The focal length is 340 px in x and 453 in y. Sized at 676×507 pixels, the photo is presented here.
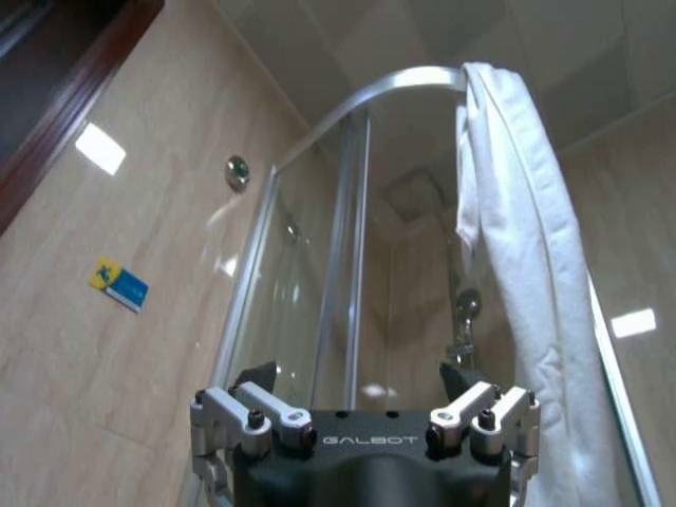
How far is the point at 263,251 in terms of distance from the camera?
1.173m

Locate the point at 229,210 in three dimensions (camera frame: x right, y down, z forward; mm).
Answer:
(-377, -120, 1152)

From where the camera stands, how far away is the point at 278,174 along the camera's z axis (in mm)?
1321

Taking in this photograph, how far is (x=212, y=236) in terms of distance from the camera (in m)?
1.075

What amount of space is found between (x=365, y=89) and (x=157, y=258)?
726mm

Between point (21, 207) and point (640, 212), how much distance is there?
6.058ft

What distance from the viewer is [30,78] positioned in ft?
2.891

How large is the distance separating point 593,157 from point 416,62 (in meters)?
0.813

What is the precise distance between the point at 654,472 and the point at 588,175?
86.9 cm

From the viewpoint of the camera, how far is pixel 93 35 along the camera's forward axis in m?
1.019

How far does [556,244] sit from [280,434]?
2.136ft

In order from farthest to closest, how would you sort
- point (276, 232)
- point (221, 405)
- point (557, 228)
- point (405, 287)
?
point (405, 287) > point (276, 232) > point (557, 228) > point (221, 405)

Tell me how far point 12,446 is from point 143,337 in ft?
0.888

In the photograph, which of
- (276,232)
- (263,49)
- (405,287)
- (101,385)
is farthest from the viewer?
(405,287)

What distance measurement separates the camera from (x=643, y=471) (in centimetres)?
94.3

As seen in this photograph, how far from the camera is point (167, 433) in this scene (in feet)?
2.733

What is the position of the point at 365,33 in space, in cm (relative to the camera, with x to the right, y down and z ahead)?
(9.2, -65.5, 133.1)

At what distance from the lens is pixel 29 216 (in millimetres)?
734

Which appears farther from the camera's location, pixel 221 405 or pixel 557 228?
pixel 557 228

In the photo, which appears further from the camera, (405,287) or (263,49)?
(405,287)

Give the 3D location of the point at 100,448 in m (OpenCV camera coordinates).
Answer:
(-0.516, 0.305, 0.726)

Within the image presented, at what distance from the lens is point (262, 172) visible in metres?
1.317

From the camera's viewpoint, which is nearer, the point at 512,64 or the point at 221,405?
the point at 221,405
